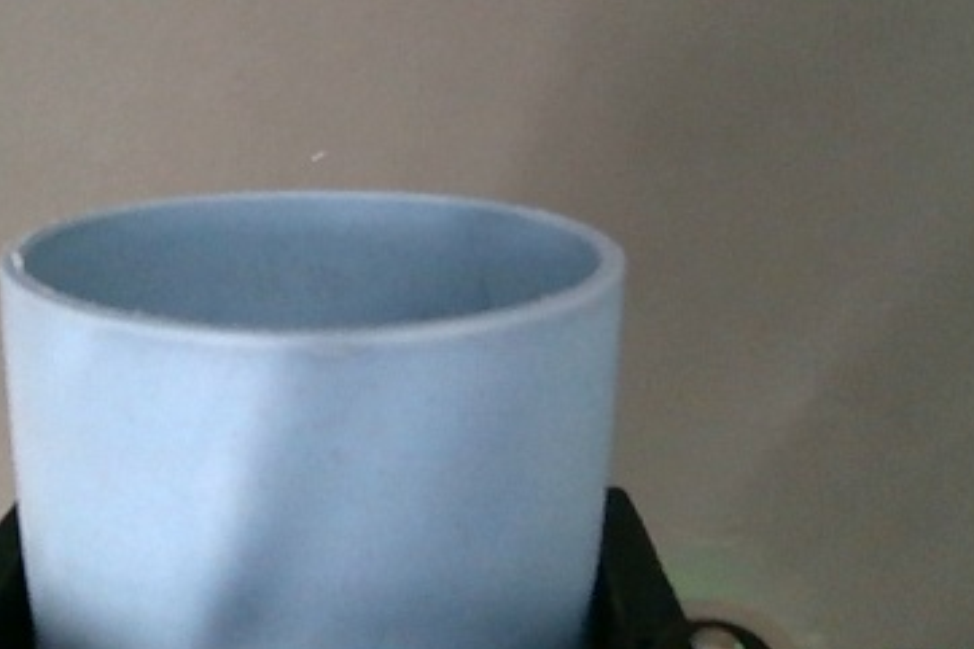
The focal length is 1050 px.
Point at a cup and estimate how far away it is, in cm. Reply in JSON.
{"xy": [308, 413], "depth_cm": 9.8}
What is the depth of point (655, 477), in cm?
73.2
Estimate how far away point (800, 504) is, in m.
0.733
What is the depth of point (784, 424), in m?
0.688
